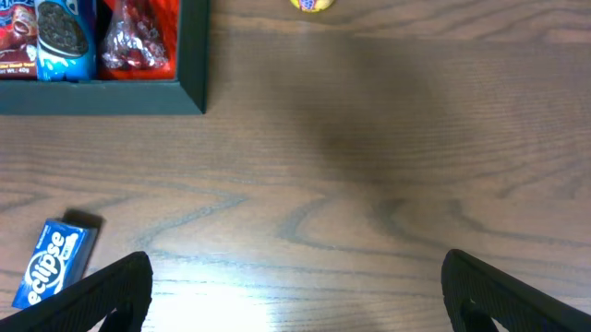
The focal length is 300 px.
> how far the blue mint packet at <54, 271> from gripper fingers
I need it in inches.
Around 10.5 in to the blue mint packet at <54, 271>.
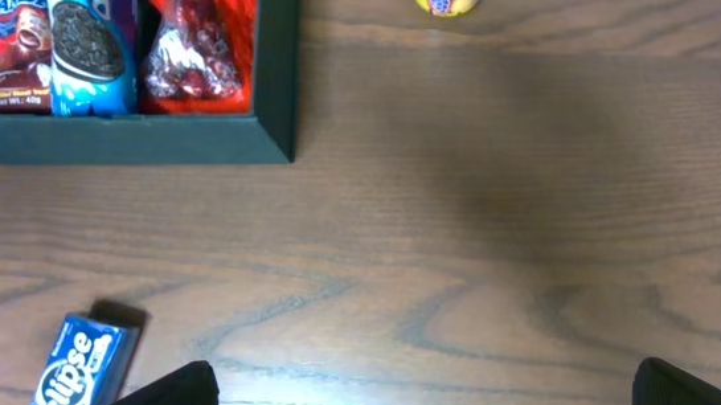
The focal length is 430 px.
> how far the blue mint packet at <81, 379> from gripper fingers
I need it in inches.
Around 10.5 in to the blue mint packet at <81, 379>.
